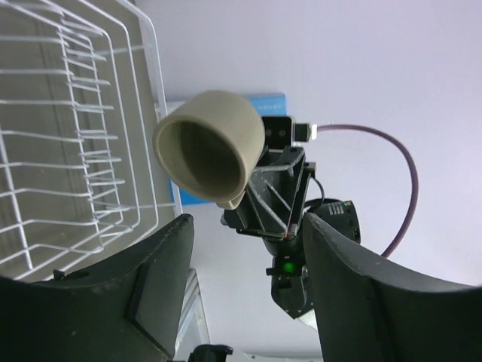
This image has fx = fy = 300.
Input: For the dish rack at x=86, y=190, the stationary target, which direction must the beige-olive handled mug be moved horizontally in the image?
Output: left
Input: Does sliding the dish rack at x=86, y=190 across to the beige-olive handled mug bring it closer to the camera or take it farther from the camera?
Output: closer
